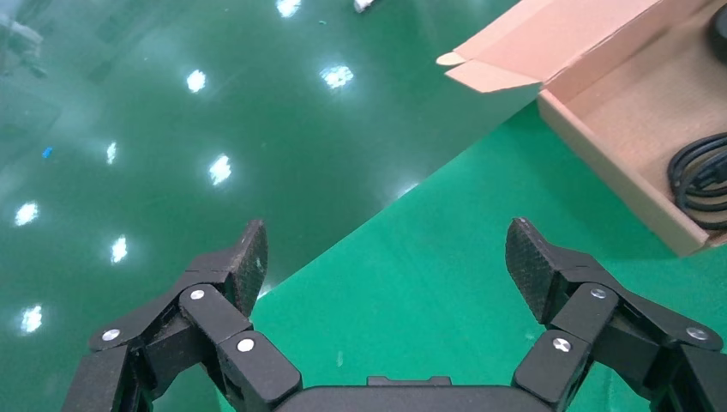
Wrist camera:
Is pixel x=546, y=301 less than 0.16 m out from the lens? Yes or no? Yes.
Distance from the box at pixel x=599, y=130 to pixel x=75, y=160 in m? 0.90
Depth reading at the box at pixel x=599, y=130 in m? 0.35
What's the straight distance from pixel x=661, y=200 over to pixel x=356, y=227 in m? 0.29
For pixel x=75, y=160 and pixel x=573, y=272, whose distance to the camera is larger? pixel x=75, y=160
